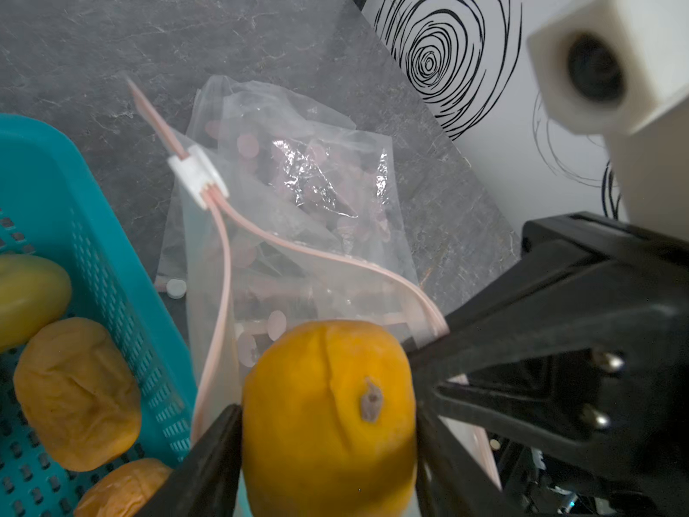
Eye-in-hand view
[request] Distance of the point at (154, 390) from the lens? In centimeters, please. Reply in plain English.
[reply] The distance between the lens and the point at (154, 390) is 17.9 cm.
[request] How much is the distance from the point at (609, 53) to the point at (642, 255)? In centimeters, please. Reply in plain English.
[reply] The Euclidean distance from the point at (609, 53) to the point at (642, 255) measures 6.0 cm.
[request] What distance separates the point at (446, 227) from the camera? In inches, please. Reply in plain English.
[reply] The estimated depth of the point at (446, 227) from the camera is 18.2 in.
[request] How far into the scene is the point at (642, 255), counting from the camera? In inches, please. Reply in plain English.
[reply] From the viewpoint of this photo, the point at (642, 255) is 3.9 in away.
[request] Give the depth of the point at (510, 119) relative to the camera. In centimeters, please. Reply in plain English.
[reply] The distance from the camera to the point at (510, 119) is 54.3 cm.
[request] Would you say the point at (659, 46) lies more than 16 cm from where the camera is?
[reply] nope
